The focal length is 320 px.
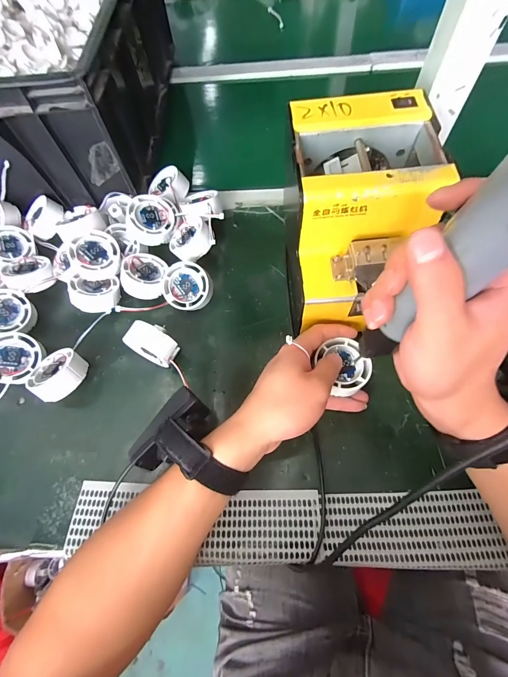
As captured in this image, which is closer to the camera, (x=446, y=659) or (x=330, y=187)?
(x=330, y=187)

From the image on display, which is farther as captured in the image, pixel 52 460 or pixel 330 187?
pixel 52 460

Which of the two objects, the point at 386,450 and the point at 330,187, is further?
the point at 386,450

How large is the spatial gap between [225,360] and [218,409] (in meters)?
0.052

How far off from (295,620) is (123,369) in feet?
1.206

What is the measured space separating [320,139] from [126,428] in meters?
0.340

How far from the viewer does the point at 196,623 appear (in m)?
0.842

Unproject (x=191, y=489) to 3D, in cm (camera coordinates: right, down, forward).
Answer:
(-4.6, 11.1, 23.3)

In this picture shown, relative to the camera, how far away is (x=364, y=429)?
307mm

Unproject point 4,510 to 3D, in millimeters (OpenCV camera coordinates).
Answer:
(-238, 164, 302)

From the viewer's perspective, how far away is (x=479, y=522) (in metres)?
0.244

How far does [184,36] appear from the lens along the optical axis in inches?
33.40

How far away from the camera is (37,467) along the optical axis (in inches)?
12.25

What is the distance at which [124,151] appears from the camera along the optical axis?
41.0 cm

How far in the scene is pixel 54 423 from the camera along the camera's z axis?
1.091ft

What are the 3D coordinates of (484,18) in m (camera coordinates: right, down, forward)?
(0.190, -0.263, 0.260)

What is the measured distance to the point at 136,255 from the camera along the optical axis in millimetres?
382

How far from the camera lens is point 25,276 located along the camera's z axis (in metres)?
0.381

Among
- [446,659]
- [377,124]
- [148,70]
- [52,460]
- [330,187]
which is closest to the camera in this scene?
[330,187]

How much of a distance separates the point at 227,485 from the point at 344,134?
32.0 centimetres

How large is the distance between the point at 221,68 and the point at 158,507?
0.750 m

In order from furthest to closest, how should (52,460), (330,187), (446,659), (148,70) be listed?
(148,70) → (446,659) → (52,460) → (330,187)

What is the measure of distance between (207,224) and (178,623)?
1.019 metres
